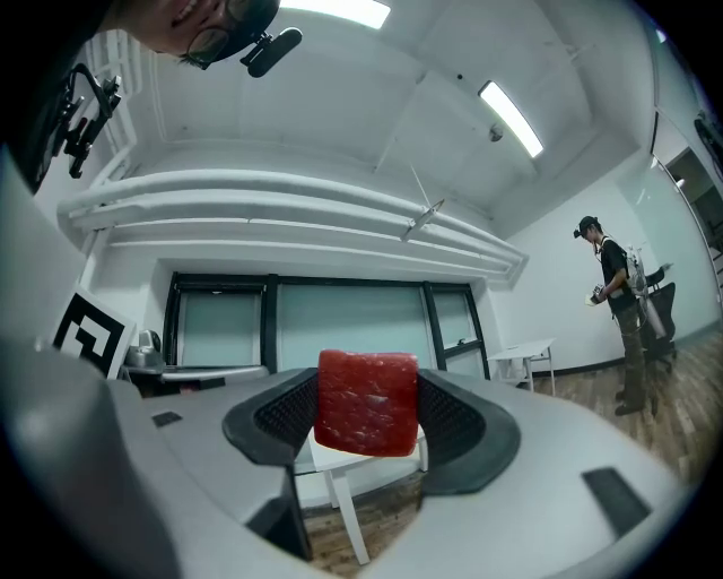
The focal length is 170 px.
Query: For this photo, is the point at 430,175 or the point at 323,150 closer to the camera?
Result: the point at 323,150
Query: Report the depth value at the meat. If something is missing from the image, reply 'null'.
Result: 0.09 meters
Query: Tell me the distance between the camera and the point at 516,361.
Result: 1.87 meters
